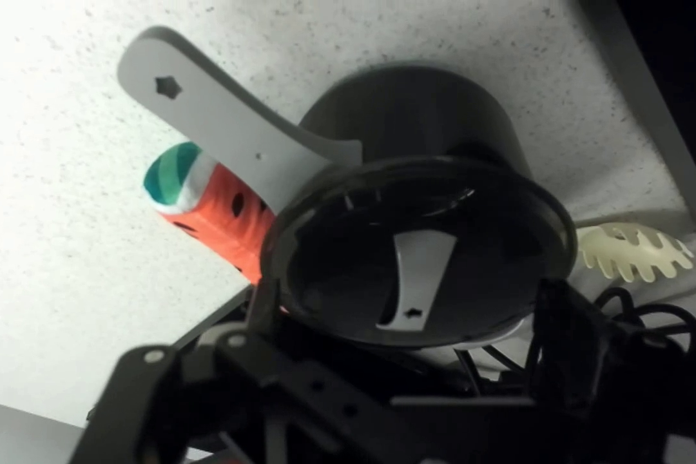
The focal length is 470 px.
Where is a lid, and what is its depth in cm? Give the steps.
Position in the image: (365, 257)
Endpoints: (263, 252), (577, 252)
Apparent size = 577 - 263 = 314 px
Real size ~ 10.9 cm
Distance from the camera = focal length * real size / apparent size = 470 * 10.9 / 314 = 16.3 cm
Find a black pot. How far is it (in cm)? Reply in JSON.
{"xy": [415, 116], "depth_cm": 17.8}
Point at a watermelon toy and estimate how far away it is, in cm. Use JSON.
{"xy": [210, 218], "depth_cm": 19.6}
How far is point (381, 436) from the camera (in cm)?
7.7
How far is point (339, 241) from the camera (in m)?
0.157
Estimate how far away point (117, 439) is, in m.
0.084
